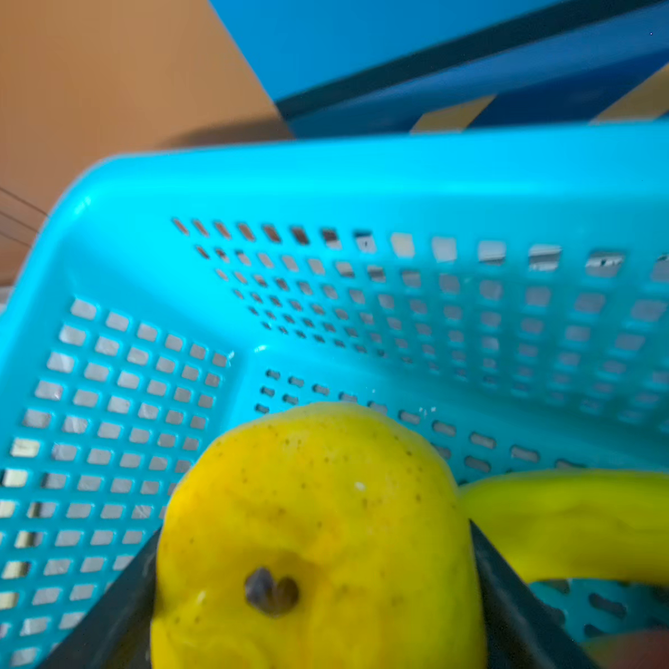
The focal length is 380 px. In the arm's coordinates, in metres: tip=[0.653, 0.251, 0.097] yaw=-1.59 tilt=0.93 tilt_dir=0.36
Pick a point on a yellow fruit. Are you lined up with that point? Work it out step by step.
Yellow fruit: at (305, 463)
Spot straight below the gripper: (315, 538)
Error right in the picture ≈ 0.013 m, ignoring height (the point only appears left of the landing spot because of the viewpoint)
Error up in the picture ≈ 0.015 m
Picture right, in the arm's axes = (cos(yaw), sin(yaw)) = (cos(-1.59), sin(-1.59)) = (-0.019, -1.000)
Picture up, in the arm's axes = (-sin(yaw), cos(yaw)) = (1.000, -0.019)
Move = error right × picture right + error up × picture up = 0.013 × (-0.019, -1.000) + 0.015 × (1.000, -0.019) = (0.015, -0.013) m
Target = tip + move = (0.653, 0.251) + (0.015, -0.013) = (0.668, 0.238) m
Distance to move = √(0.015² + (-0.013)²) = 0.01985 m
Lined up (within 0.02 m)? 0.01985 < 0.02, so yes
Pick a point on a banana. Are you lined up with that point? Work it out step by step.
Banana: at (665, 522)
Spot straight below the gripper: (315, 538)
Error right in the picture ≈ 0.083 m
Error up in the picture ≈ 0.003 m
Picture right, in the arm's axes = (cos(yaw), sin(yaw)) = (cos(-1.59), sin(-1.59)) = (-0.019, -1.000)
Picture up, in the arm's axes = (-sin(yaw), cos(yaw)) = (1.000, -0.019)
Move = error right × picture right + error up × picture up = 0.083 × (-0.019, -1.000) + 0.003 × (1.000, -0.019) = (0.001, -0.083) m
Target = tip + move = (0.653, 0.251) + (0.001, -0.083) = (0.654, 0.168) m
Distance to move = √(0.001² + (-0.083)²) = 0.083 m
Lined up (within 0.02 m)? 0.083 ≥ 0.02, so no
